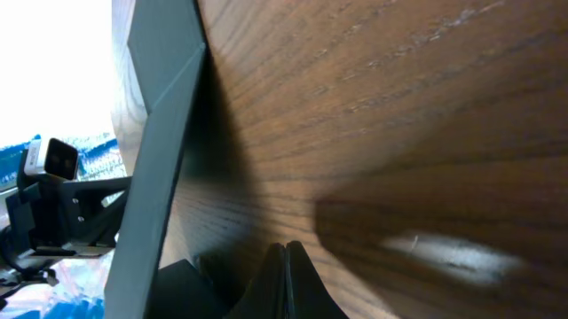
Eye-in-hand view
Let me know the depth of the spot at (260, 117). Tell me briefly. -> It's roughly 11 centimetres from the lens.
I'd like the distance from the camera to the spot at (203, 103). Tell me briefly. -> 16 centimetres or so.
Find the difference in distance from the camera, the spot at (191, 149) versus the spot at (319, 230). Tell me briefly. -> 11 centimetres more distance.
is the spot at (193, 300) behind the spot at (469, 56) depth-wise
(Y/N) -> Y
What depth does the camera see the spot at (151, 36) at? Tell me briefly. -> It's about 21 centimetres away.
What's the straight distance from the spot at (203, 103) over to the spot at (191, 149)? Tell me briefly. -> It comes to 5 centimetres.
